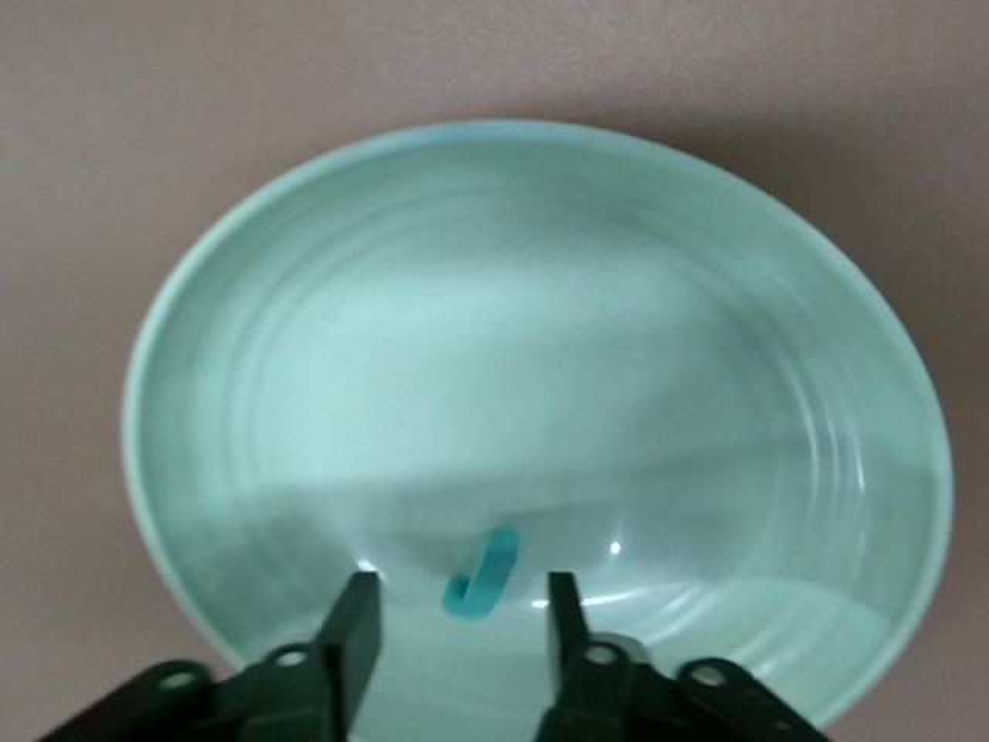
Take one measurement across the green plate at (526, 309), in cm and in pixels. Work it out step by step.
Real size: about 18.4 cm
Opposite edges: (124, 451), (941, 408)
Size in the image = sqrt((941 - 124)^2 + (451 - 408)^2) = 818 px
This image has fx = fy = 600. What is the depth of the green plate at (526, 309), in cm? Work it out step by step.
Depth = focal length * real size / size in the image = 600 * 18.4 / 818 = 13.5 cm
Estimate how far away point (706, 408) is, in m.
0.14
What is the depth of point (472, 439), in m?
0.16
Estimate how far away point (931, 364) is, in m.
0.14
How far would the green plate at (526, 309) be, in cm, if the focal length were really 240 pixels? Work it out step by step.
Depth = focal length * real size / size in the image = 240 * 18.4 / 818 = 5.4 cm
